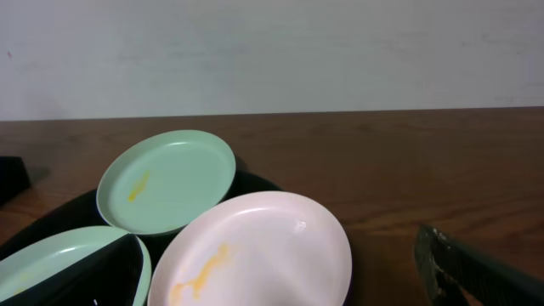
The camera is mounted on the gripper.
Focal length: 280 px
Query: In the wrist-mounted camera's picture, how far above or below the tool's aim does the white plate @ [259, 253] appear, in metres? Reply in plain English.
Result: Move 0.135 meters down.
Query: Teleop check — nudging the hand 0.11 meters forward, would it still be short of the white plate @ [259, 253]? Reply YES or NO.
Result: YES.
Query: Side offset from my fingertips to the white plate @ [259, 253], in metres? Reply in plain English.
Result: Close to 0.011 meters left.
